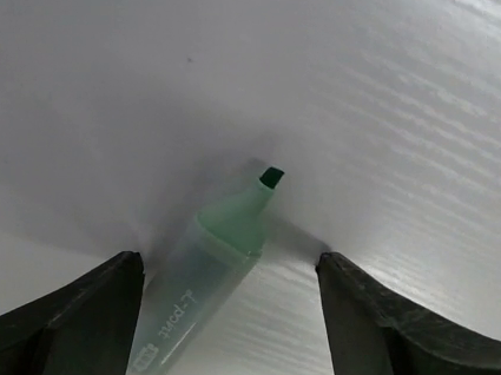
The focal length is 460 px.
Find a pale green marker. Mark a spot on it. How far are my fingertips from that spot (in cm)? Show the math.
Where the fingertips would meet: pixel (226, 260), depth ≈ 14.9 cm
Pale green marker: pixel (219, 250), depth ≈ 14.0 cm
Ahead = object depth − fingertip depth = 14.0 − 14.9 = -0.9 cm
Right of the fingertips ≈ -0.2 cm
Down from the fingertips ≈ -0.4 cm
Straight-line distance = √(ahead² + right² + down²) = √((-0.9)² + (-0.2)² + (-0.4)²) = 1.0 cm
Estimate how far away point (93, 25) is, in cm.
12.3
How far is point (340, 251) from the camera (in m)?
0.147
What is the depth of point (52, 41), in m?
0.126
